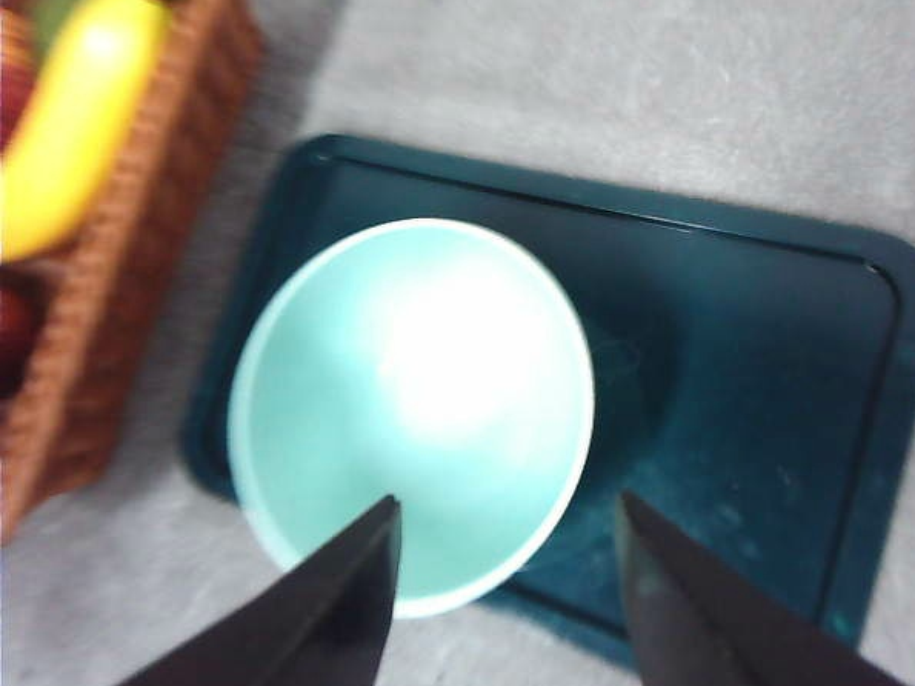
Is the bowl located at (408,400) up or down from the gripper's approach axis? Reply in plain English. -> Move the gripper down.
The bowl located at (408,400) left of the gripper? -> Yep
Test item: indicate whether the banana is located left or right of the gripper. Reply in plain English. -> Pretty sure it's left.
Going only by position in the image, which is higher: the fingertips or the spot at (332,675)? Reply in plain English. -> In the image, the fingertips appear higher than the spot at (332,675).
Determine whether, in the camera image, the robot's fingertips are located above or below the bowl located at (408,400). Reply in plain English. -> The robot's fingertips appear below the bowl located at (408,400) in the camera image.
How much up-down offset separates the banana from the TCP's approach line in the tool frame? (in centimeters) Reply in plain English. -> Around 6.2 centimeters up, I think.
